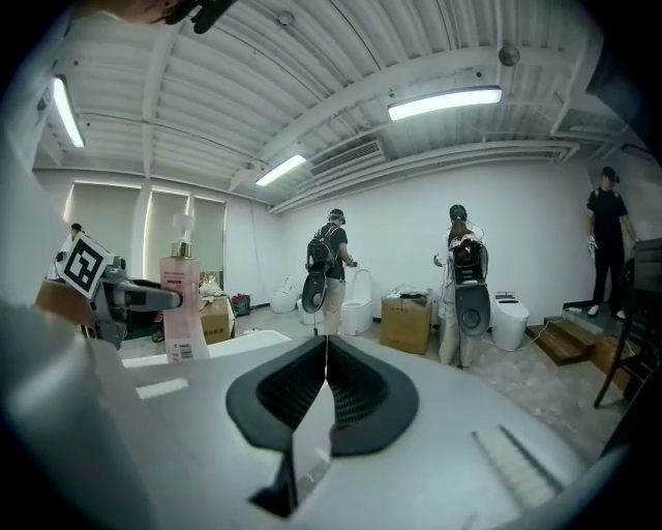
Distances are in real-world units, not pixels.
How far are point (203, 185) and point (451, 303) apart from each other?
13.309 ft

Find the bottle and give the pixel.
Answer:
(181,300)

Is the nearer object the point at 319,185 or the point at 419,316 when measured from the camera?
the point at 419,316

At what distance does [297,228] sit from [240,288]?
190.6cm

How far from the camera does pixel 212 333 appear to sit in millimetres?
1567

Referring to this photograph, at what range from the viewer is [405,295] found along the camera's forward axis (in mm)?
1696

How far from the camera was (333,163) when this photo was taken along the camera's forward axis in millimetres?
2161

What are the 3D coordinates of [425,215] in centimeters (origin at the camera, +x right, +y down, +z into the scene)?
(144.3, -66.9, 209.0)

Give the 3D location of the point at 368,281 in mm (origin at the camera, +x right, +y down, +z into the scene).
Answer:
(615, 323, 2395)

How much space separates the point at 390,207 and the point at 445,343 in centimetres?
206.2

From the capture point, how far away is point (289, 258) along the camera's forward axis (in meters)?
3.83

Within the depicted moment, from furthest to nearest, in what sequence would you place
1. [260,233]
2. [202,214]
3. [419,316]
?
[260,233] → [202,214] → [419,316]

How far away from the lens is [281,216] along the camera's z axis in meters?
3.99

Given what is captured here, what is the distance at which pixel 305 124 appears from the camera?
1410 millimetres

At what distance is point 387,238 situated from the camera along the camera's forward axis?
8.024 feet

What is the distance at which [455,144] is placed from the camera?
63.78 inches

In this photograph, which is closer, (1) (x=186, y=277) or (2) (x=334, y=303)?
(1) (x=186, y=277)

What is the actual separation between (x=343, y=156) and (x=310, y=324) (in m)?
2.69
